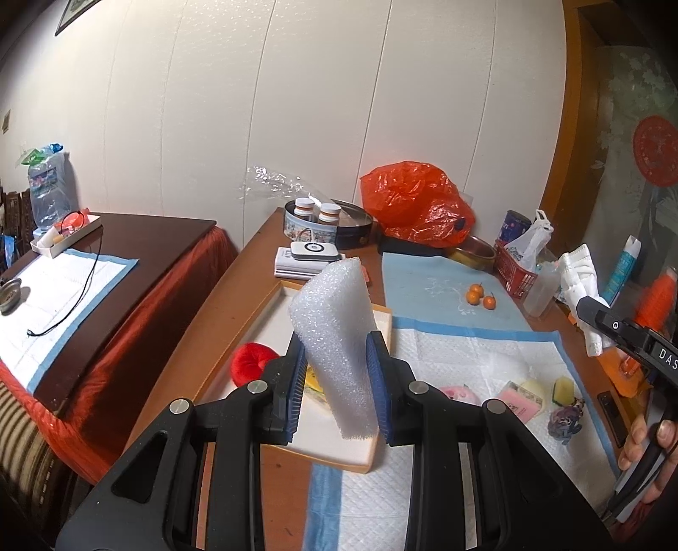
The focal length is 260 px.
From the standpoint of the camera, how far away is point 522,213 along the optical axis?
0.844 m

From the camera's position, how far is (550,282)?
49.3 centimetres

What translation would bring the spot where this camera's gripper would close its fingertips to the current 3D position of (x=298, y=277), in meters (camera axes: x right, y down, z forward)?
(-0.077, -0.033, 0.394)

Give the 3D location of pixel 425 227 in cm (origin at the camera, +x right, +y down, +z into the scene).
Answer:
(23.9, -13.2, 66.1)

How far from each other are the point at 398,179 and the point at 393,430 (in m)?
0.680

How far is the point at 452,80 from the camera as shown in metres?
0.624

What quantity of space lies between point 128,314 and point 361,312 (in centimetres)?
56.4

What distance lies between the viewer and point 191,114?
70.3 cm

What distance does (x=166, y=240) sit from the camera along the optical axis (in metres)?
0.721

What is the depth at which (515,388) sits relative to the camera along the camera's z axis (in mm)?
289

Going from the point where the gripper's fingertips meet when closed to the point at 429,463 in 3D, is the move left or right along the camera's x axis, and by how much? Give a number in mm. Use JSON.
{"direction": "right", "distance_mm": 22}

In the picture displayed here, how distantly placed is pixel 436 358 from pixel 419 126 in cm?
71.9

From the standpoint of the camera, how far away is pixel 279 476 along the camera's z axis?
212 mm

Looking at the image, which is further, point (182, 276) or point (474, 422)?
point (182, 276)

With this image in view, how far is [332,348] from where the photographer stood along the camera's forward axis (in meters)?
0.108

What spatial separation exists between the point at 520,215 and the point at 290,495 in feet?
3.465

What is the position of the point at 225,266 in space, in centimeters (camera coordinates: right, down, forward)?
(-42.3, -4.0, 93.6)

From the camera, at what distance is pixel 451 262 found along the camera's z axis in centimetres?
67.1

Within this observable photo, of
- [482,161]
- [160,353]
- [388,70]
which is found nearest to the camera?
[160,353]

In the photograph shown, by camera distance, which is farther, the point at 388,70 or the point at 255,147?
the point at 255,147

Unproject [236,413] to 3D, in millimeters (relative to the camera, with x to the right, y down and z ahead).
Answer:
(-29, 40, 65)

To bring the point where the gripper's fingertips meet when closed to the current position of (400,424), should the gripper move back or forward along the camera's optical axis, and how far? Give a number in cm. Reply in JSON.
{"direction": "back", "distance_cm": 6.5}

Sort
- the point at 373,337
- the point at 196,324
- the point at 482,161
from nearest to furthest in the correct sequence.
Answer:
the point at 373,337 < the point at 196,324 < the point at 482,161

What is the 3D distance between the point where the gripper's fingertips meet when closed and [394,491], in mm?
225

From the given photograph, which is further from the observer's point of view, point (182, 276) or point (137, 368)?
point (182, 276)

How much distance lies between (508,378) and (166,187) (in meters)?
1.228

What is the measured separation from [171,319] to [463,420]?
69.7cm
